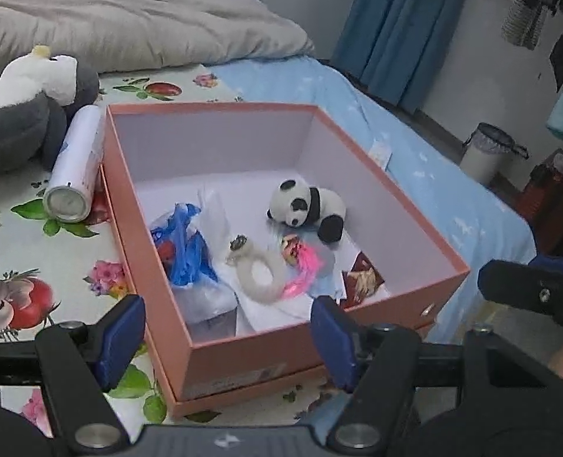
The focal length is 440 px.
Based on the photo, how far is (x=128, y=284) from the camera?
432 mm

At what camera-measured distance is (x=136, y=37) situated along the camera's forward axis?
0.77 m

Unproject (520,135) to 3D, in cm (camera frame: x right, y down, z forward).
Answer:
(131.4, -47.4, 209.8)

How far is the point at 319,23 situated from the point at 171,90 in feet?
6.12

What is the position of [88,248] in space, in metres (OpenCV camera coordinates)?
(-0.221, 0.025, 0.473)

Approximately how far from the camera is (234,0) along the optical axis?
113.7 centimetres

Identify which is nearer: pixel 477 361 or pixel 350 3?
pixel 477 361

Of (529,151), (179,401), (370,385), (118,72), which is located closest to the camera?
(370,385)

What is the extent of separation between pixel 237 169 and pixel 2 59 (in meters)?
0.46

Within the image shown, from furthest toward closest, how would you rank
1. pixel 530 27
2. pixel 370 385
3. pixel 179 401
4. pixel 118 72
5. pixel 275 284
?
1. pixel 530 27
2. pixel 118 72
3. pixel 275 284
4. pixel 179 401
5. pixel 370 385

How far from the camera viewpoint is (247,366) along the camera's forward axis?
1.108 ft

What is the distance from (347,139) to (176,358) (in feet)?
1.27

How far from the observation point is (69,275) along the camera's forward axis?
435 millimetres

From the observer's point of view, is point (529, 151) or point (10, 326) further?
point (529, 151)

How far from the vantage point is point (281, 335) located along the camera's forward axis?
1.068 feet

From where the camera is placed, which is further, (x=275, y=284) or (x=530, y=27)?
(x=530, y=27)

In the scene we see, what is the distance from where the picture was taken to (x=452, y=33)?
2204 millimetres

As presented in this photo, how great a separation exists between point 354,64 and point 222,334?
252.9cm

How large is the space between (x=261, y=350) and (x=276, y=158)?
0.40 metres

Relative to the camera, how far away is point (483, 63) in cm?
213.9

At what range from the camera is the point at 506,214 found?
33.14 inches

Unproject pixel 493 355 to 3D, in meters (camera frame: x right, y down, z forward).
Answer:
(0.050, 0.030, 0.091)

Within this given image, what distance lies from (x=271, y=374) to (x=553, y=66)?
1.44 metres
